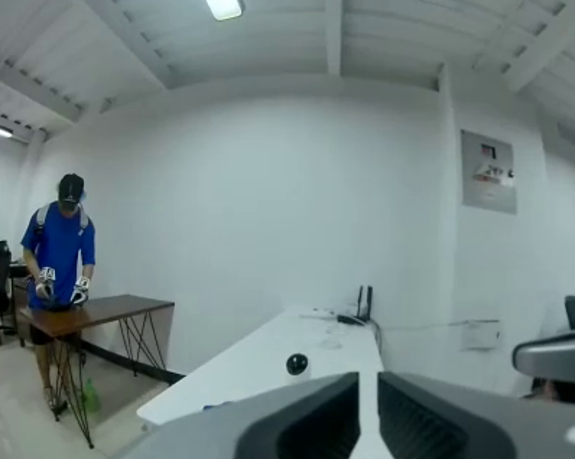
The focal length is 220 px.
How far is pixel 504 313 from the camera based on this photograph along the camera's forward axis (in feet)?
2.82

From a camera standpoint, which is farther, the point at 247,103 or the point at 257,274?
the point at 247,103

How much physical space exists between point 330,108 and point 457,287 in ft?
5.18

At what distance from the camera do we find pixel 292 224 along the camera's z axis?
1.51m

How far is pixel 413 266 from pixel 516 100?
1725 millimetres

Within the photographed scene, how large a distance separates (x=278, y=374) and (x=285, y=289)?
868 millimetres

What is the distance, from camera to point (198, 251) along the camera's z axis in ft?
5.41

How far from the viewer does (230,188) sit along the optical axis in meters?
1.67

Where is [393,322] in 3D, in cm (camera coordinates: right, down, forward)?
(69.0, 62.6, 124.1)

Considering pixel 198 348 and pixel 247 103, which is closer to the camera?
pixel 198 348

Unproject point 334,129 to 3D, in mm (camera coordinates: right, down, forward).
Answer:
(312, -754, 1559)

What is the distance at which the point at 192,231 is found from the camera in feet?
5.53

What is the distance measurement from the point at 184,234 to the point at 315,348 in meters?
1.35

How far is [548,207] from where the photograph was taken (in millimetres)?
870

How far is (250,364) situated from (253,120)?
5.510ft

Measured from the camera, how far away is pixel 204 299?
62.45 inches

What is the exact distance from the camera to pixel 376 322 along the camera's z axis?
125.5 cm

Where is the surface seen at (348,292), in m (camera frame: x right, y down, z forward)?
(0.393, 0.414, 1.352)

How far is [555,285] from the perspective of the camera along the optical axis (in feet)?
2.71

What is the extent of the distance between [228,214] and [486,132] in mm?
1947

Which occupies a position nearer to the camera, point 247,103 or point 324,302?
point 324,302
